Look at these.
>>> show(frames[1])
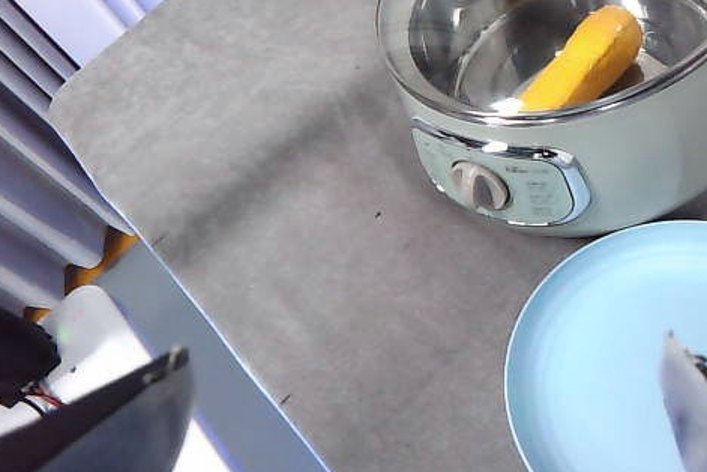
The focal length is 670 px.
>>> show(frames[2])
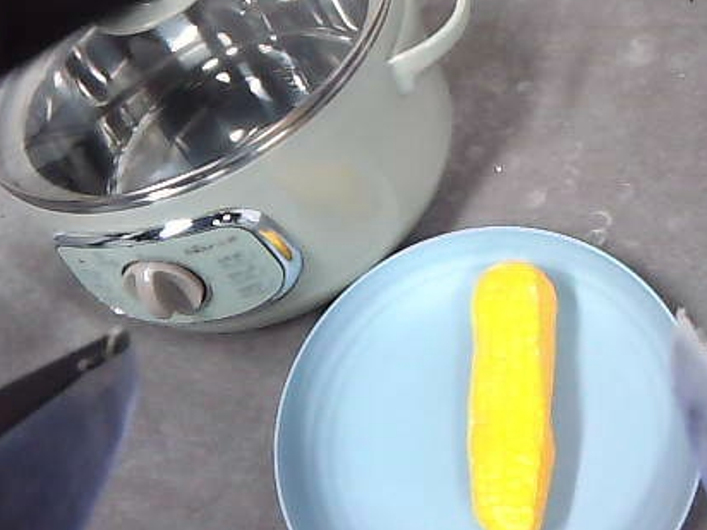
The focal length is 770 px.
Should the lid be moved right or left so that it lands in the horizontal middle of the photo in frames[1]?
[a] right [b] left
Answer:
[b] left
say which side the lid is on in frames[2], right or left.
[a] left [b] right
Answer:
[a] left
